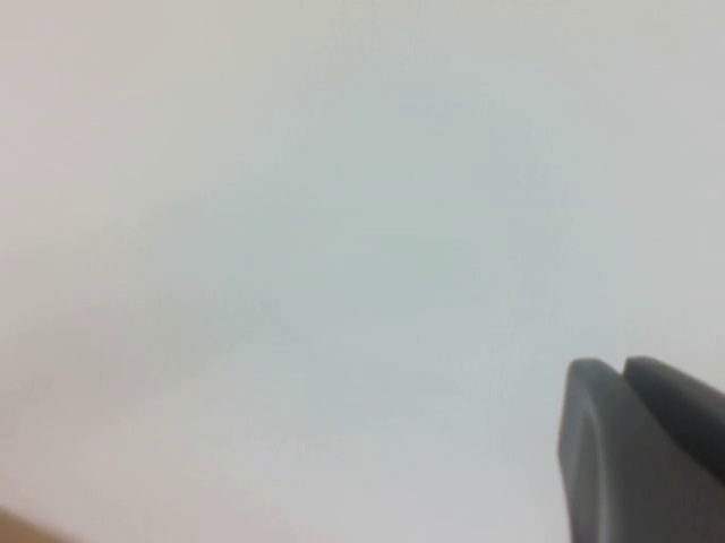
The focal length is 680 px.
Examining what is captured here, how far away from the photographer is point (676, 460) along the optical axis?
8.4 cm

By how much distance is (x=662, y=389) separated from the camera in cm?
10.1

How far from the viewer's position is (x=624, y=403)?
3.88 inches

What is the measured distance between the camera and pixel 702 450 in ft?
0.28

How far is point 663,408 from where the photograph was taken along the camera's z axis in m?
0.10

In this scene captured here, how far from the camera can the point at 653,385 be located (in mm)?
109

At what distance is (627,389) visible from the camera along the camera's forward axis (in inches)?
4.10

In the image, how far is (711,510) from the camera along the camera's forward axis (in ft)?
0.24

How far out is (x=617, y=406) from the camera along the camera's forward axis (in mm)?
98

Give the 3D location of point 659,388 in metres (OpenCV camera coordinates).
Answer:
(0.046, 0.016, 0.102)
